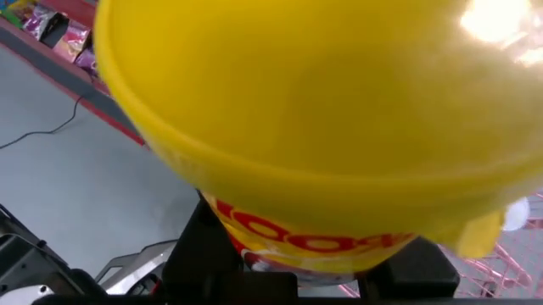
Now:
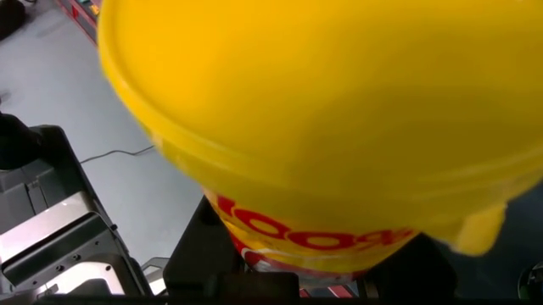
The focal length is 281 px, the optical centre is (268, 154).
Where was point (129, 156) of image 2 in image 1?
[46, 136]
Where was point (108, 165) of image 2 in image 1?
[23, 148]
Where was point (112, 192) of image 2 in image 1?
[36, 173]
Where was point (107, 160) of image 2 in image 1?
[20, 143]
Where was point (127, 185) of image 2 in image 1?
[52, 163]
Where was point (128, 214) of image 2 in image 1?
[60, 189]
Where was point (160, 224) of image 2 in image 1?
[98, 189]
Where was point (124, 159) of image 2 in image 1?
[40, 138]
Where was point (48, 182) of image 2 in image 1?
out of view
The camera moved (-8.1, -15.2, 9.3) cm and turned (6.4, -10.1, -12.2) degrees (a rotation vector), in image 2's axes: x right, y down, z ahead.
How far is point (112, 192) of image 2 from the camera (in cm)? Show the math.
In image 1: (36, 173)
Lens distortion: small
Without the rotation = (36, 173) rotated by (-6.4, 10.1, 12.2) degrees = (106, 161)
Disparity in y = 161 − 192 = -31 px
Pixels from centre = 161 − 154 = 7 px
Depth = (focal length × move down − pixels from centre × move ahead) ÷ disparity = (281 × (-15.2) − 7 × 9.3) ÷ (-31) = (-4271.2 − 65.1) ÷ (-31) = -4336.3 ÷ (-31) = 139.9 cm
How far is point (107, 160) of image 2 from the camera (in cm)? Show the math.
In image 1: (20, 143)
Lens distortion: small
Without the rotation = (20, 143) rotated by (-6.4, 10.1, 12.2) degrees = (102, 133)
Disparity in y = 133 − 160 = -27 px
Pixels from centre = 133 − 154 = -21 px
Depth = (focal length × move down − pixels from centre × move ahead) ÷ disparity = (281 × (-15.2) − (-21) × 9.3) ÷ (-27) = (-4271.2 − (-195.3)) ÷ (-27) = -4075.9 ÷ (-27) = 151.0 cm
